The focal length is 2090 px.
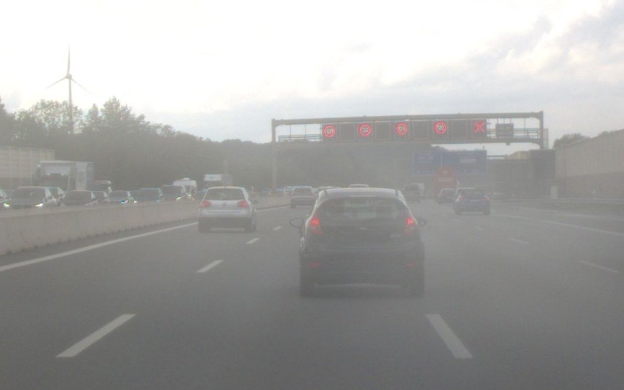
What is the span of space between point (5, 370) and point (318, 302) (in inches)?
374

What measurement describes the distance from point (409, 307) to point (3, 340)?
6849mm

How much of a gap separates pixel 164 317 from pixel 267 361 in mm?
5760

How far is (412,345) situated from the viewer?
1950 cm

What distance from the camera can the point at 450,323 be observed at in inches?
877

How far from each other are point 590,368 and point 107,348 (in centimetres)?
468

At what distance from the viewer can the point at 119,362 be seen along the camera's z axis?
1775cm

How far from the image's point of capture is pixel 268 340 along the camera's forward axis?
20197 millimetres

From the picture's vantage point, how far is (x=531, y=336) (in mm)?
20597

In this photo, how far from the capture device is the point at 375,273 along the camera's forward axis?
25909 mm

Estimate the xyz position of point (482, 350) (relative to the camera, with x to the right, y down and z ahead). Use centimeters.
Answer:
(156, 141, 1902)

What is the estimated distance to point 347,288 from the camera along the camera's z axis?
87.4ft

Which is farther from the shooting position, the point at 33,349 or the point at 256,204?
the point at 256,204

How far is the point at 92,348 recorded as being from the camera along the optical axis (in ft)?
62.8

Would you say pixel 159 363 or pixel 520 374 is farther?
pixel 159 363

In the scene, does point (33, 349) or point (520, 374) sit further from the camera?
point (33, 349)

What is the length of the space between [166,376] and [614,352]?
461 cm

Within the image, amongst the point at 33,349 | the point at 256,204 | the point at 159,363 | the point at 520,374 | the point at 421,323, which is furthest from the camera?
the point at 256,204

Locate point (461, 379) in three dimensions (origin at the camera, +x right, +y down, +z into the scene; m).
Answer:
(1.16, 1.43, 16.17)

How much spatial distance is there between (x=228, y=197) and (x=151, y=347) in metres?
46.0

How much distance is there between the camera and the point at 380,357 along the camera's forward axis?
18372 millimetres

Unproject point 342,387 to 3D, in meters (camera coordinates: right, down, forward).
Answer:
(0.23, 1.44, 15.72)

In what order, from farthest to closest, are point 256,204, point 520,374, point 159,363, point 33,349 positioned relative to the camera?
point 256,204 → point 33,349 → point 159,363 → point 520,374
